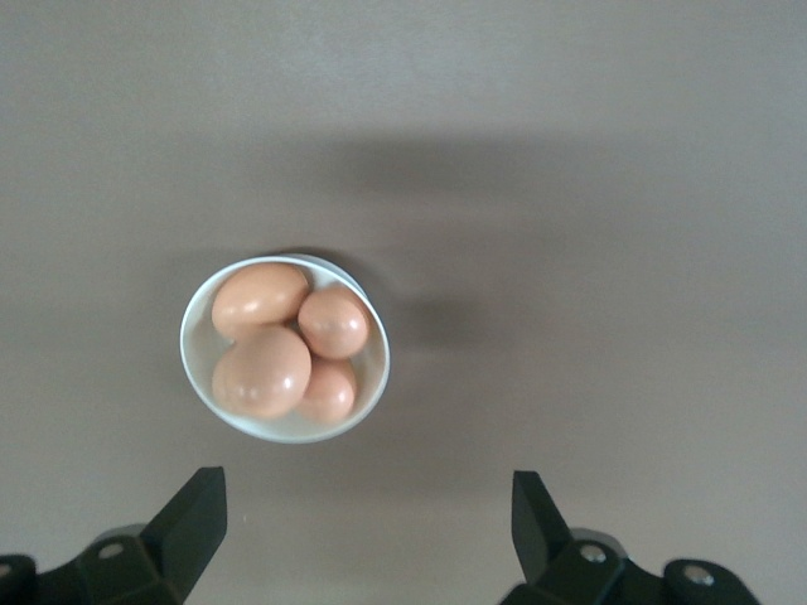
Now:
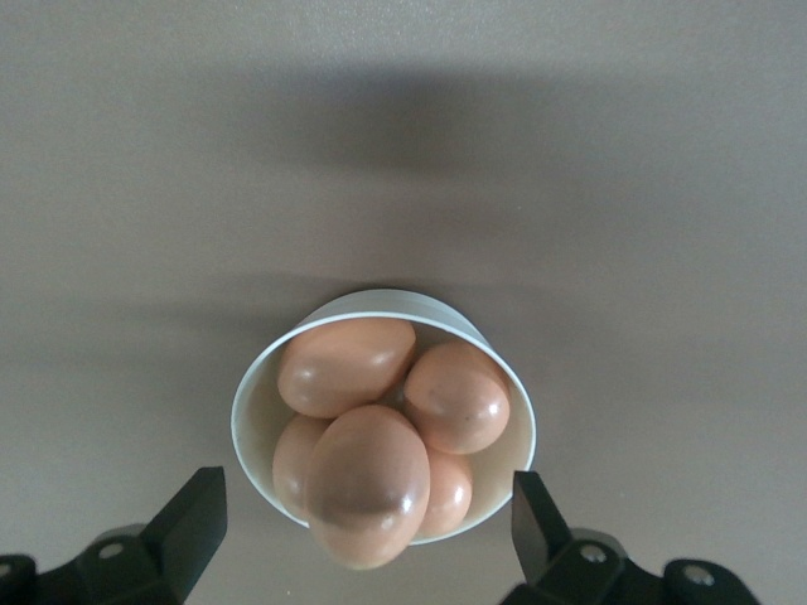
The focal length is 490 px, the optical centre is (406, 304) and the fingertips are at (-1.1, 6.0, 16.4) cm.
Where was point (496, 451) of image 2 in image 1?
[370, 365]
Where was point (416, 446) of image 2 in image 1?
[300, 348]
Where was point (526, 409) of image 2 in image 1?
[379, 327]
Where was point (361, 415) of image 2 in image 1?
[264, 330]
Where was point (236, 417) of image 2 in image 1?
[183, 344]
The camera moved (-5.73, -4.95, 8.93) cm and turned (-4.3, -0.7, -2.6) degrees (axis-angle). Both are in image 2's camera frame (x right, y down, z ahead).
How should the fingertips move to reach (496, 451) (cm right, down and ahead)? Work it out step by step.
Same point in image 1: (370, 365)
Lens distortion: small
With the camera's turn undone = (370, 365) rotated by (4.3, 0.7, 2.6) degrees = (374, 326)
Disparity in y = 326 - 451 = -125 px
Pixels from centre = 326 - 304 = 22 px
Depth = (focal length * move down - pixels from centre * move ahead) / disparity = (490 * (-4.95) - 22 * 8.93) / (-125) = (-2425.5 - 196.46) / (-125) = -2621.96 / (-125) = 21.0 cm
Right of the camera = (x - centre x) * depth / focal length = (496 - 406) * 21.0 / 490 = 3.9 cm
Down from the camera = (y - centre y) * depth / focal length = (451 - 304) * 21.0 / 490 = 6.3 cm
From the fingertips = (right, down, depth) - fingertips = (3.9, 6.3, 21.0) - (-1.1, 6.0, 16.4) = (5.0, 0.3, 4.6) cm
Between the fingers? no
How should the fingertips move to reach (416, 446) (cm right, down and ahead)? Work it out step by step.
Same point in image 1: (300, 348)
Lens distortion: small
With the camera's turn undone = (300, 348) rotated by (4.3, 0.7, 2.6) degrees = (306, 306)
Disparity in y = 306 - 446 = -140 px
Pixels from centre = 306 - 304 = 2 px
Depth = (focal length * move down - pixels from centre * move ahead) / disparity = (490 * (-4.95) - 2 * 8.93) / (-140) = (-2425.5 - 17.86) / (-140) = -2443.36 / (-140) = 17.5 cm
Right of the camera = (x - centre x) * depth / focal length = (416 - 406) * 17.5 / 490 = 0.4 cm
Down from the camera = (y - centre y) * depth / focal length = (446 - 304) * 17.5 / 490 = 5.1 cm
From the fingertips = (right, down, depth) - fingertips = (0.4, 5.1, 17.5) - (-1.1, 6.0, 16.4) = (1.5, -0.9, 1.1) cm
Between the fingers? maybe
